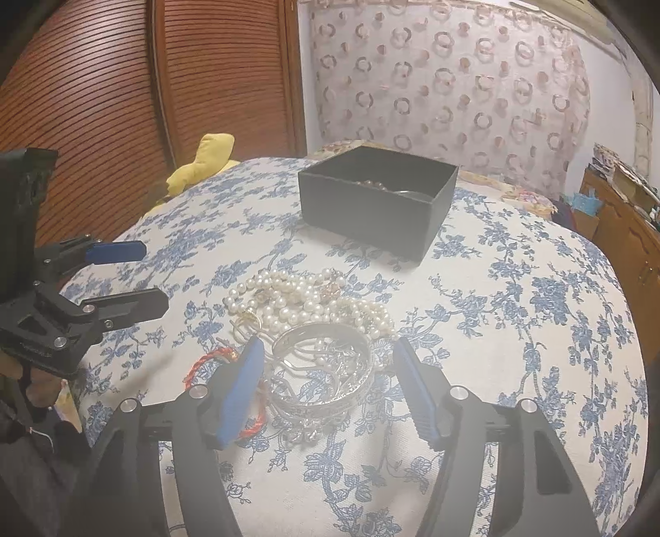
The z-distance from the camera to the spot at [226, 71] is 71 cm.
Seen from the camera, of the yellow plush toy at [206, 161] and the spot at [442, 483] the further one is the yellow plush toy at [206, 161].
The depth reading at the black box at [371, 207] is 20 cm.
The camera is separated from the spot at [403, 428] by 11 cm.
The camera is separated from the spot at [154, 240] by 27 cm.
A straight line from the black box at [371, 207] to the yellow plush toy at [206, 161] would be 58 cm long.
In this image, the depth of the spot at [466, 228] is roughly 25 cm.
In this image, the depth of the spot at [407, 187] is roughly 29 cm.
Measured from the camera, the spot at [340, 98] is 179 cm away.
